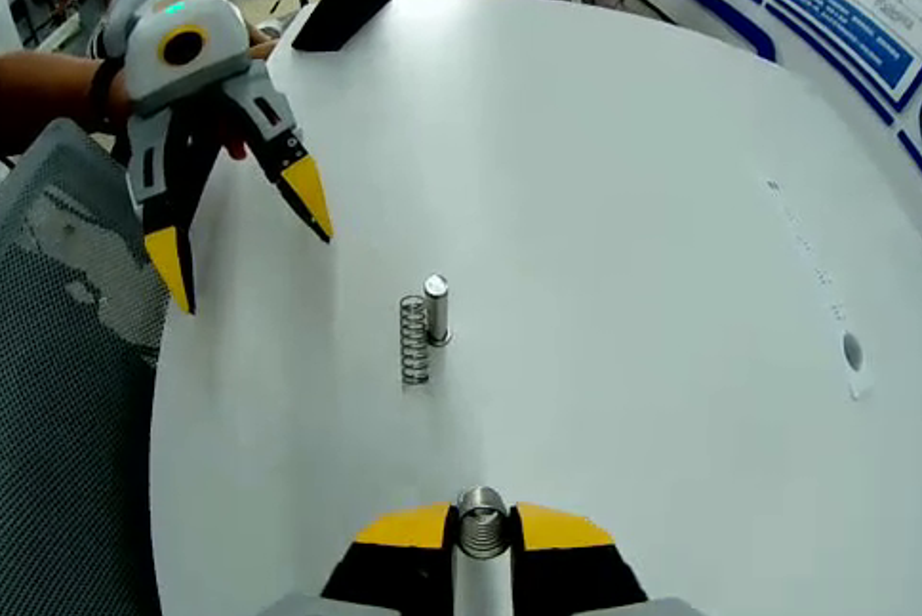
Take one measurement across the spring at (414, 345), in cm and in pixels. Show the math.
Actual size ≈ 5.3 cm
Edges: (414, 296), (414, 384)
Size in the image = 384 - 296 = 88 px
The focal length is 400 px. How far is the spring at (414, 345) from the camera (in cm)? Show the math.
Depth = focal length · actual size / size in the image = 400 · 5.3 / 88 = 24.1 cm
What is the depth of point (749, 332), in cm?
26.7
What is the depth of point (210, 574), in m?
0.16
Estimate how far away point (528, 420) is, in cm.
22.2
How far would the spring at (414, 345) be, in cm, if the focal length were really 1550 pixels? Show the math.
Depth = focal length · actual size / size in the image = 1550 · 5.3 / 88 = 93.4 cm
